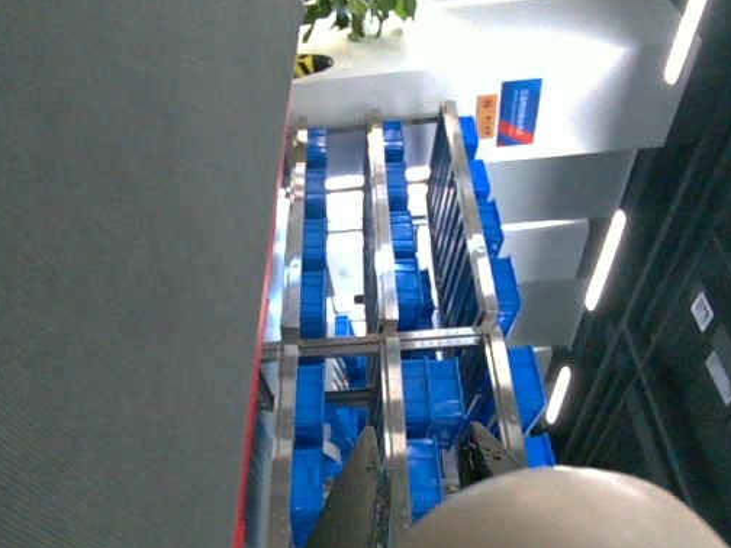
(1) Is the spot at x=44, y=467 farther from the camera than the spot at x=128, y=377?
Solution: no
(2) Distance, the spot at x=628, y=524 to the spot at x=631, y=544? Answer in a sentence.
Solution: The real-world distance between the spot at x=628, y=524 and the spot at x=631, y=544 is approximately 0.3 centimetres.
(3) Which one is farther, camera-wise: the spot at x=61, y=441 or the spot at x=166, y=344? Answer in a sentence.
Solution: For the spot at x=61, y=441 versus the spot at x=166, y=344, the deeper object is the spot at x=166, y=344.
